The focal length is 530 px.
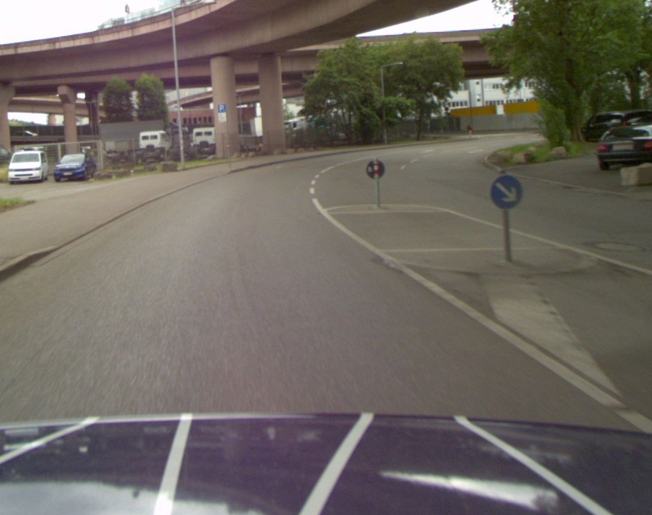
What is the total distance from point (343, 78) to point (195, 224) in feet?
147

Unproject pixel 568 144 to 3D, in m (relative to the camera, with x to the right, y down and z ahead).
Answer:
(11.77, -5.97, 30.81)

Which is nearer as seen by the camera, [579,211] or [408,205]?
[579,211]

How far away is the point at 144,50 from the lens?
1856 inches

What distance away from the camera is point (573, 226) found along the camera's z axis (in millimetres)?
10829

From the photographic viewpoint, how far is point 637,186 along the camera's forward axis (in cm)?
1574

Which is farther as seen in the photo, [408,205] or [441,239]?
[408,205]

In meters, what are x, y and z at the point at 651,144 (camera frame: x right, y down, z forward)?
(9.61, -3.71, 19.32)

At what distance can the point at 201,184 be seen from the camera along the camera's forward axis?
733 inches

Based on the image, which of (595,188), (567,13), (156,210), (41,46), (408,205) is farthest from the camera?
(41,46)

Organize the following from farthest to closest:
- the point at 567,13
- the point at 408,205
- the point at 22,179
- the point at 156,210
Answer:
the point at 567,13 → the point at 22,179 → the point at 408,205 → the point at 156,210

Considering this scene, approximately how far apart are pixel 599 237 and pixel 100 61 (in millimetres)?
52876

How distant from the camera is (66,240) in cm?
834

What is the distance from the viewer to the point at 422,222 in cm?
1116

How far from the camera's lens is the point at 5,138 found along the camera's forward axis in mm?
58257

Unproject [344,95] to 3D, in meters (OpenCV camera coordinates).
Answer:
(1.45, -15.61, 52.59)

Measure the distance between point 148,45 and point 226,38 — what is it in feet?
38.2

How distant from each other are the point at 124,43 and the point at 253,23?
16630mm

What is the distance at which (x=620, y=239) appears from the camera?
9.71 metres

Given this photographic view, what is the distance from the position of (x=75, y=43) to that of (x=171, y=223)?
45593 millimetres

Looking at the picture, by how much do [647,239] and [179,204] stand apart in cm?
930

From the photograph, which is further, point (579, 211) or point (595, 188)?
point (595, 188)

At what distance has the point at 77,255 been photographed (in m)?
7.52
